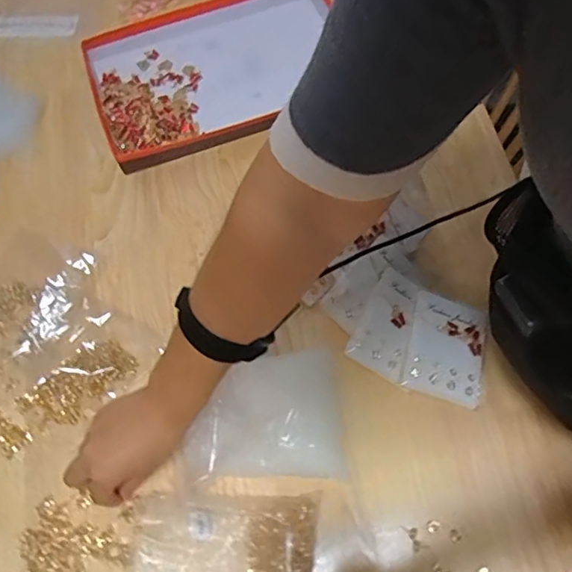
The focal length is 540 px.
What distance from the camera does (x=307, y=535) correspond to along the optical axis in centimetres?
47.9

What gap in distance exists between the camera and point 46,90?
750 millimetres

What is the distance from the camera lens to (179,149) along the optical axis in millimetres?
684

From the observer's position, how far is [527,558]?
46.8 centimetres

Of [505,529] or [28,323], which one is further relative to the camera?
[28,323]

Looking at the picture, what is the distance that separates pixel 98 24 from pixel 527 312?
0.73 meters

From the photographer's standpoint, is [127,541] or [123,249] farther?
[123,249]

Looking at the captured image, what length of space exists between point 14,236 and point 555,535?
65.4 cm

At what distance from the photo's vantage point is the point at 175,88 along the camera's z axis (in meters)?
0.73

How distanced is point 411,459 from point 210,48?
1.971ft

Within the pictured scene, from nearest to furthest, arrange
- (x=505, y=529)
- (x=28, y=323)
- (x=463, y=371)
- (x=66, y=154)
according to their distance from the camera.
(x=505, y=529), (x=463, y=371), (x=28, y=323), (x=66, y=154)

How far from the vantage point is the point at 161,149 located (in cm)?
67.4

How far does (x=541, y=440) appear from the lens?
509 mm

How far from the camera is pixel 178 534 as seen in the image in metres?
0.50

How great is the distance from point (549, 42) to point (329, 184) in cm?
13.7

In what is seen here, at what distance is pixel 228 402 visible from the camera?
20.11 inches

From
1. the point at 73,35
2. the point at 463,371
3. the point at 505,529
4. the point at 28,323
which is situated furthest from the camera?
the point at 73,35

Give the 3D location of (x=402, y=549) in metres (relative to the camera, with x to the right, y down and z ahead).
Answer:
(0.106, 0.239, 0.479)

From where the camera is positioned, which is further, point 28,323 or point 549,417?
point 28,323

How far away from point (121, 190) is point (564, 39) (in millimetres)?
555

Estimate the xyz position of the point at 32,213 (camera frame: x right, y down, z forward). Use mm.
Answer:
(-300, -85, 665)

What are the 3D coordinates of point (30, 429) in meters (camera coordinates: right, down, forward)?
(-0.256, 0.145, 0.561)

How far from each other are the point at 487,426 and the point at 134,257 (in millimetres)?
423
